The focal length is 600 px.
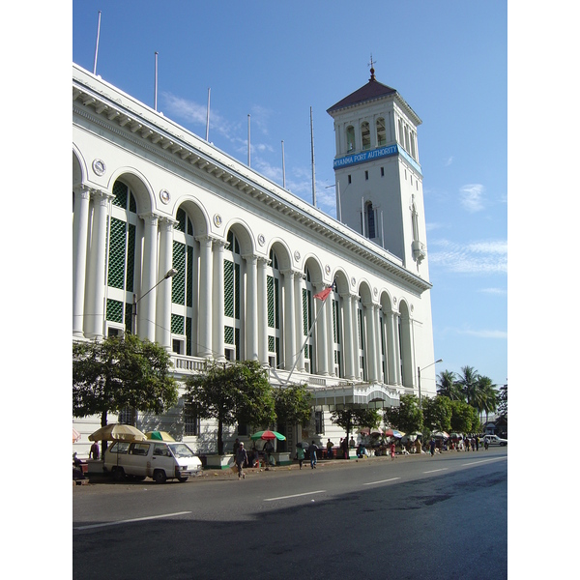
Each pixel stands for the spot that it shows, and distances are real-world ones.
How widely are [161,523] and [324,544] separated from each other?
124 inches

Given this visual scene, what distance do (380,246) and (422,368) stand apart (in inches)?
579

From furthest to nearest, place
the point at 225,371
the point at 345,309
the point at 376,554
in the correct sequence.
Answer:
the point at 345,309
the point at 225,371
the point at 376,554

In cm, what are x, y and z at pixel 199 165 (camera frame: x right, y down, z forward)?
(-566, -778, 3747)

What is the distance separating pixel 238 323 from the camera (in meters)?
40.7

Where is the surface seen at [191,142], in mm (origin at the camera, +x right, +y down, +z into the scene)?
(-6153, -9244, 37500)

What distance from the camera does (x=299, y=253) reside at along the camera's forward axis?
1870 inches

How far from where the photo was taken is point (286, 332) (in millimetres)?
45000

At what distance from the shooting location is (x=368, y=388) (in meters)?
42.6

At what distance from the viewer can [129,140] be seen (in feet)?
108

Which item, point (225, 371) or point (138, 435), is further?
point (225, 371)

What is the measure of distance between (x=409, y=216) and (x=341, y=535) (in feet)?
210

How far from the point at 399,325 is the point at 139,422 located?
1667 inches

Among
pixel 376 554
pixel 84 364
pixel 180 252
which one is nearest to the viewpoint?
pixel 376 554

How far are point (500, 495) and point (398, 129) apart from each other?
61141 mm

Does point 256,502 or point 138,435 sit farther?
point 138,435

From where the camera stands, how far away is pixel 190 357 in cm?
3462

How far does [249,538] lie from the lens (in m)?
8.73

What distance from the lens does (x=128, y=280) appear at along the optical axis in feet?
108

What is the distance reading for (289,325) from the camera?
148 ft

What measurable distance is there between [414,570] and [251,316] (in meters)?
33.9

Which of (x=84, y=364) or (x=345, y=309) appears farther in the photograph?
(x=345, y=309)

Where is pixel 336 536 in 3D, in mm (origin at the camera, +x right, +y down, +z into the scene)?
(707, 3727, 9023)
